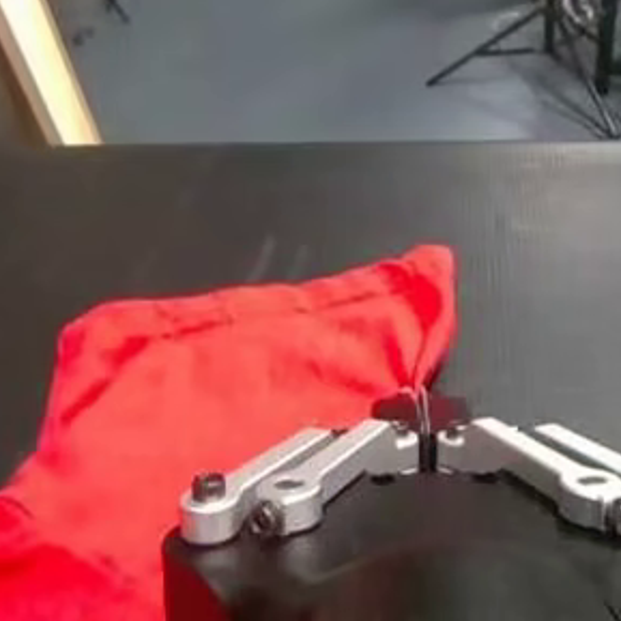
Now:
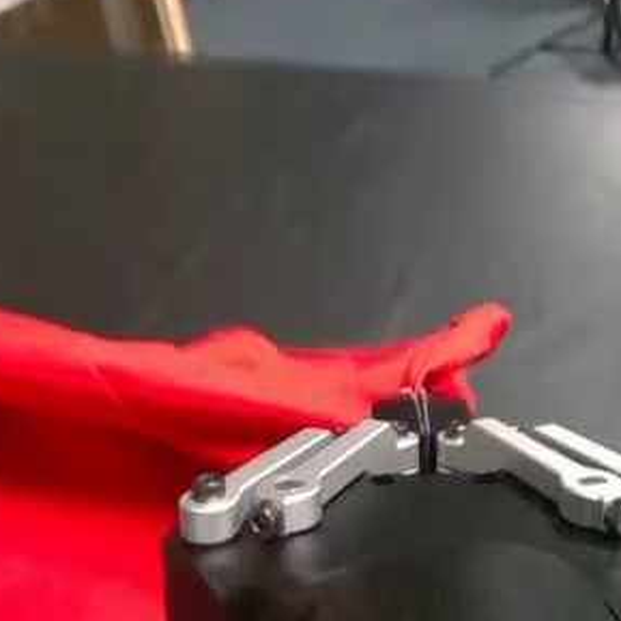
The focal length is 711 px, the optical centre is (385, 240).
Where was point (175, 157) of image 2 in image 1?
out of view
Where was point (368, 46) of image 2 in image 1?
[292, 67]
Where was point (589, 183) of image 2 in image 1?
out of view
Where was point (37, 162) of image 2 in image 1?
out of view
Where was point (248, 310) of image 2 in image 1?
out of view
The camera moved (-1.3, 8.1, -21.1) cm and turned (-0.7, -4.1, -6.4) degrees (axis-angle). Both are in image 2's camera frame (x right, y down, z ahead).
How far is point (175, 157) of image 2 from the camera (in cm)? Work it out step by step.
Same point in image 1: out of view, so can't triangulate
Estimated depth: about 48.7 cm
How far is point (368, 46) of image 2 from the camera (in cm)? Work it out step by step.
Same point in image 1: (292, 67)
Lens distortion: small
Without the rotation = (292, 67) rotated by (0.7, 4.1, 6.4) degrees = (363, 52)
Disparity in y = 52 - 46 = 6 px, too small to triangulate
Estimated depth: about 265.3 cm
